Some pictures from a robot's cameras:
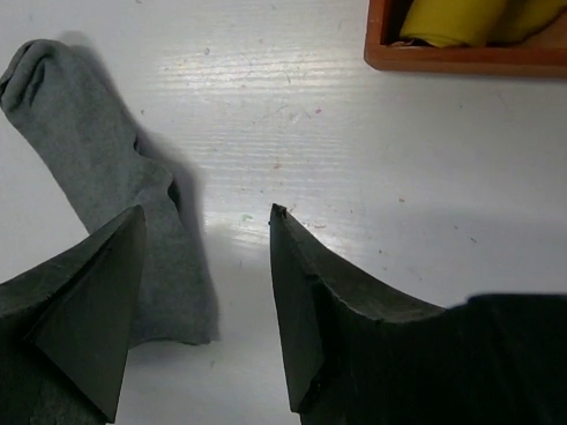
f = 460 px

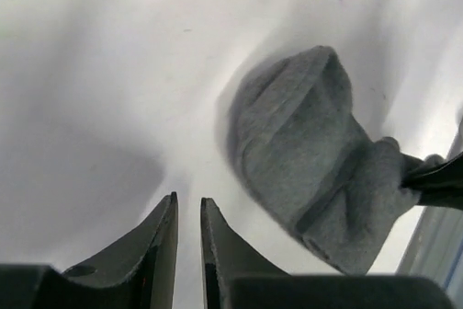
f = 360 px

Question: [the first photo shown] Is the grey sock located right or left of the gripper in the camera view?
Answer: left

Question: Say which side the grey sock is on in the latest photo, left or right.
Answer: right

